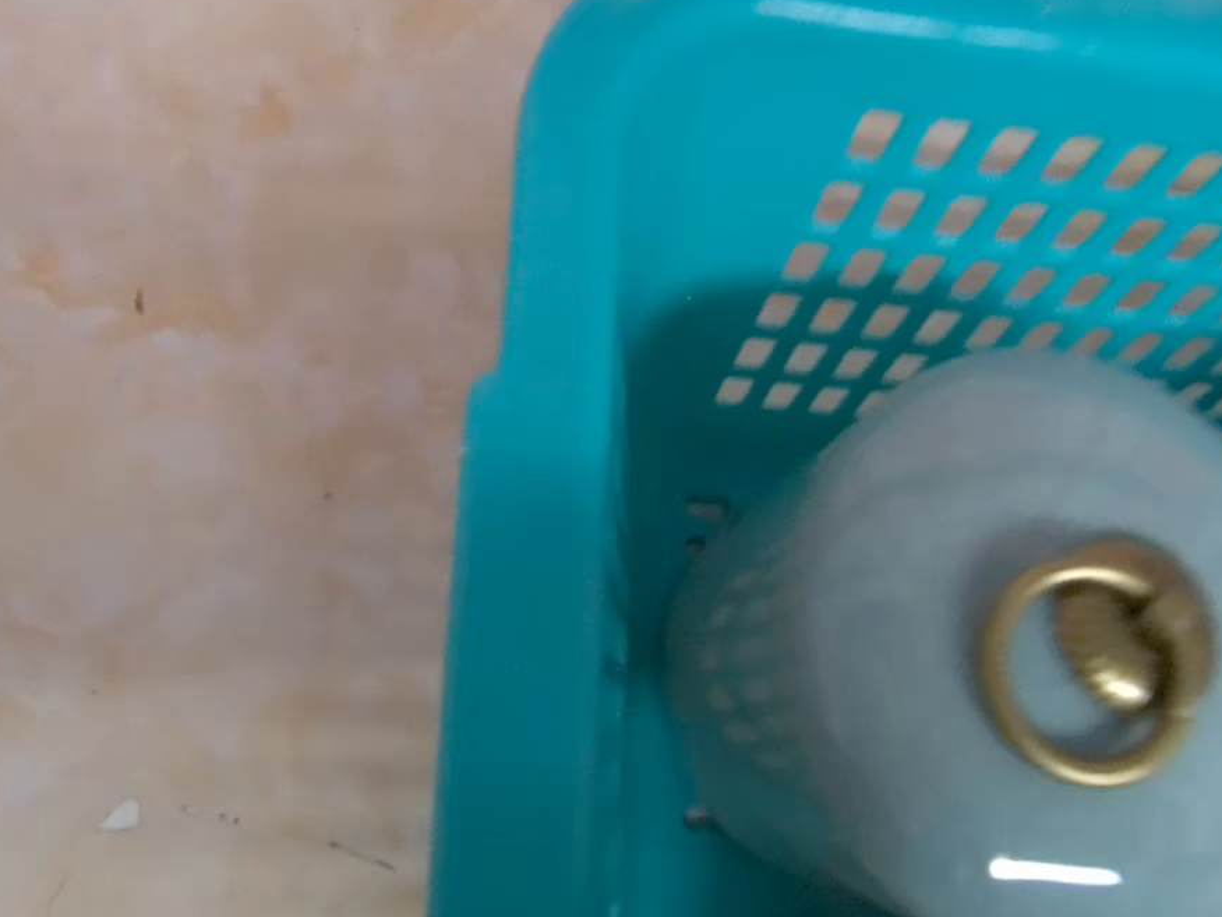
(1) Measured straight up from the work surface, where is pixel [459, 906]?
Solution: Around 4 inches.
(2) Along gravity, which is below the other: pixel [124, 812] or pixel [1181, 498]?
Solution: Pixel [124, 812].
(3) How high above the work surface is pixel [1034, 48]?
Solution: Around 4 inches.
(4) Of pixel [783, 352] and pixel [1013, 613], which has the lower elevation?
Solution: Pixel [783, 352].
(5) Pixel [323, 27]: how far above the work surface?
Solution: Around 0 inches.
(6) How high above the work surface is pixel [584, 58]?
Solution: Around 4 inches.
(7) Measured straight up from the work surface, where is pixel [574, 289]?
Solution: Around 4 inches.
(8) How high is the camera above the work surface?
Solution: Around 8 inches.
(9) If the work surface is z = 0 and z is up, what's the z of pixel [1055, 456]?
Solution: Around 4 inches.
